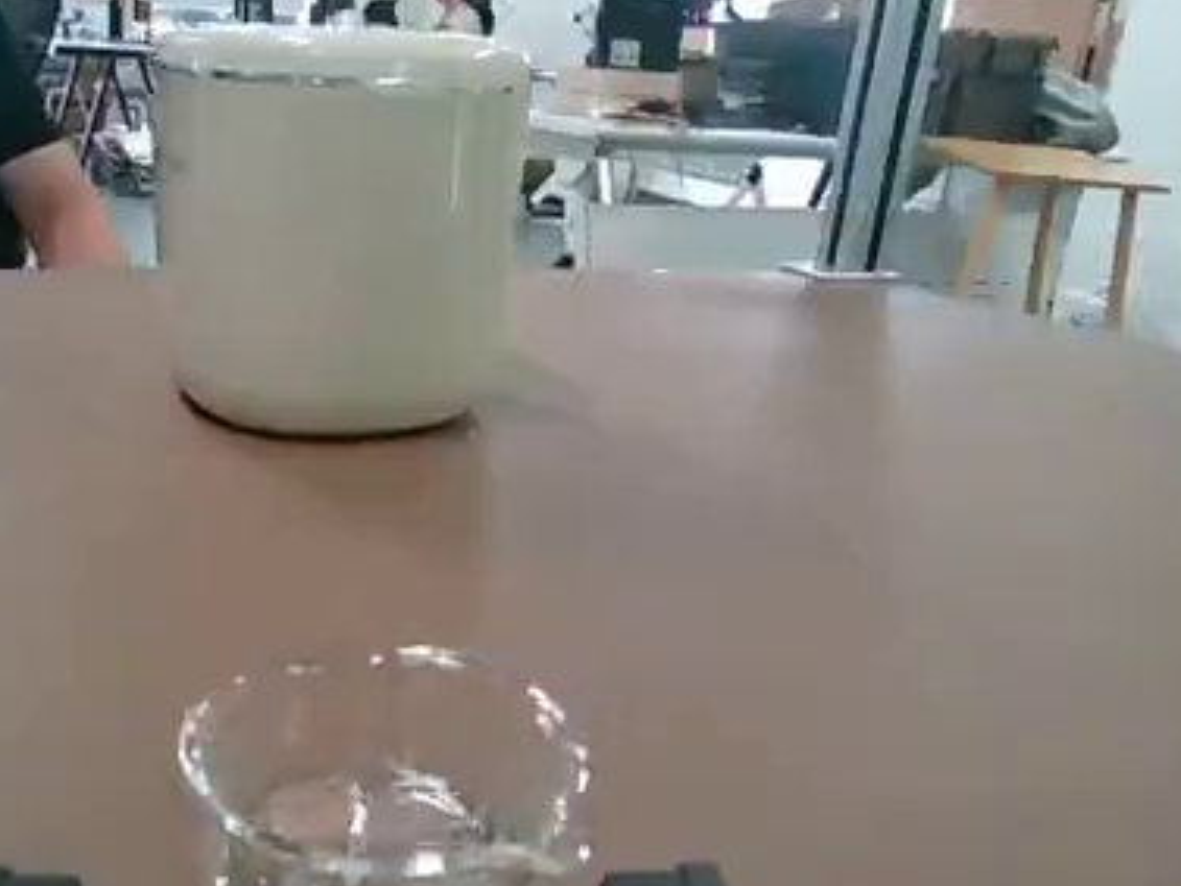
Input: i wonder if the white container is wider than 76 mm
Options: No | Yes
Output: Yes
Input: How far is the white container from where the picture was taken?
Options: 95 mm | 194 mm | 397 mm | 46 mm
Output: 397 mm
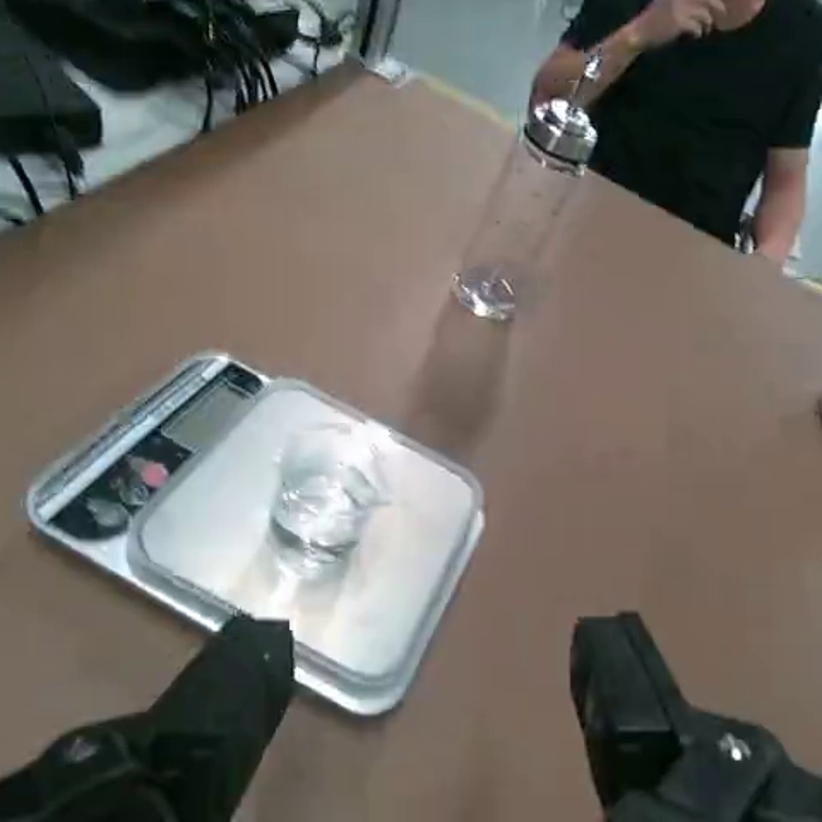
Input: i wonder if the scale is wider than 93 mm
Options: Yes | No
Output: Yes
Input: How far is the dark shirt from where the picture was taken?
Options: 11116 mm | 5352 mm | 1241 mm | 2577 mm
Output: 1241 mm
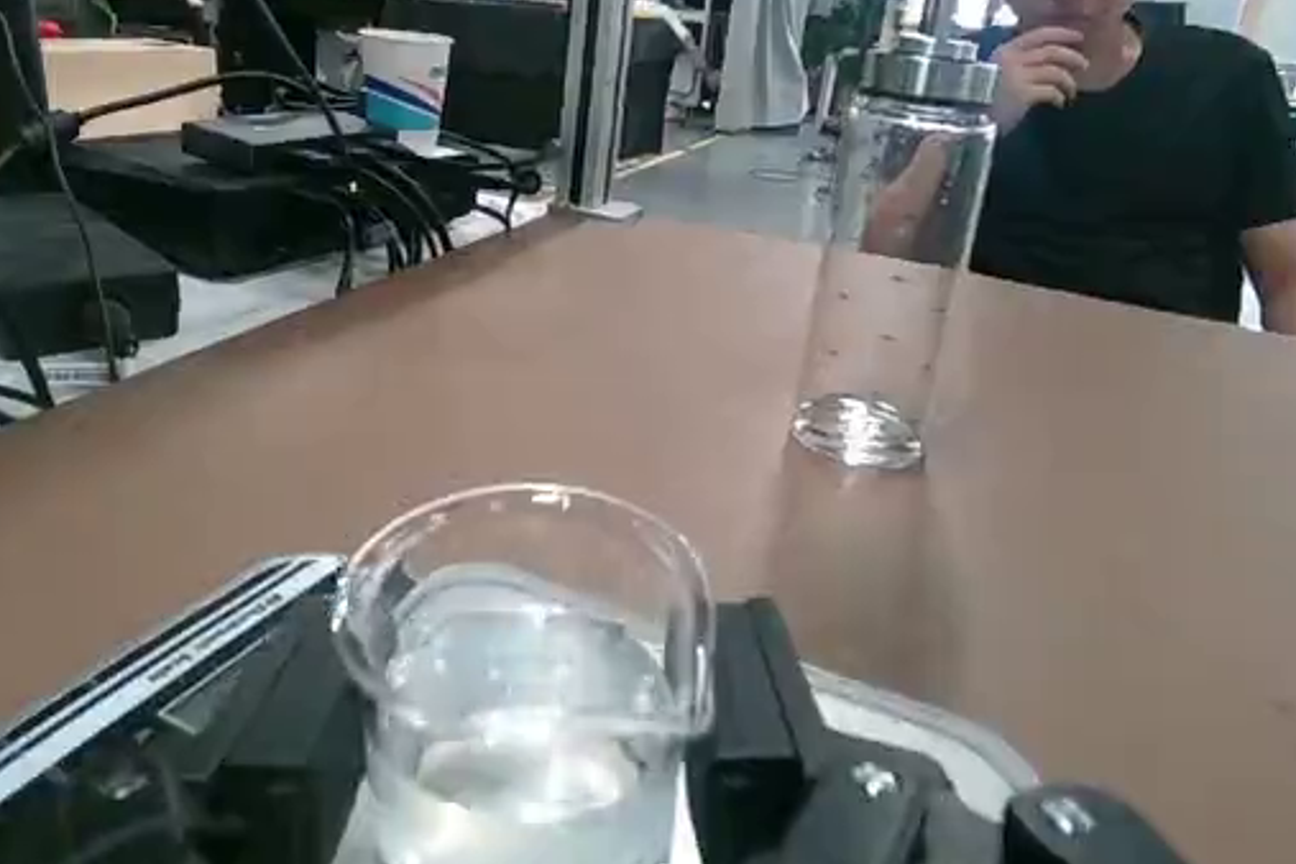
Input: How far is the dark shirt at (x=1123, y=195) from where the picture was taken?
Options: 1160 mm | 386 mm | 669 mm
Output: 1160 mm
